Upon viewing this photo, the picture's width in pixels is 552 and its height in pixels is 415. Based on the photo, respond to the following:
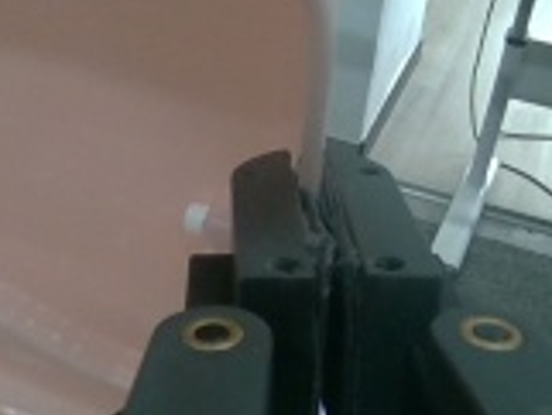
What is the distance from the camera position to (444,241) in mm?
1562

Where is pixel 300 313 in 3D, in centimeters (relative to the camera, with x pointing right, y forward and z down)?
(0.2, 8.0, 1.1)

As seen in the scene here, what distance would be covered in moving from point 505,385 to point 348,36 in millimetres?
1632

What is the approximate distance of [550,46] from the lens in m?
1.55

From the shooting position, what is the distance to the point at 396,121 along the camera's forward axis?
2.05 meters

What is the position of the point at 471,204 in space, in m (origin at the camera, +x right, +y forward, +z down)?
(0.432, 1.682, -0.009)

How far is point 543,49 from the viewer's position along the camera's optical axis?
5.112ft

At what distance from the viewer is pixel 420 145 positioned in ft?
6.42

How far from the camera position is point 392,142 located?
6.409 ft

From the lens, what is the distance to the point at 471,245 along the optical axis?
1.62m

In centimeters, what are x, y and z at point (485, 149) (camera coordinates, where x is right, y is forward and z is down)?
(47.4, 171.7, -13.4)

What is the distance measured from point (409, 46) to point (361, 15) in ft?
1.99

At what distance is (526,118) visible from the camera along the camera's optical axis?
2137 millimetres

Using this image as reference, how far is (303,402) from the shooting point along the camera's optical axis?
8.1 centimetres
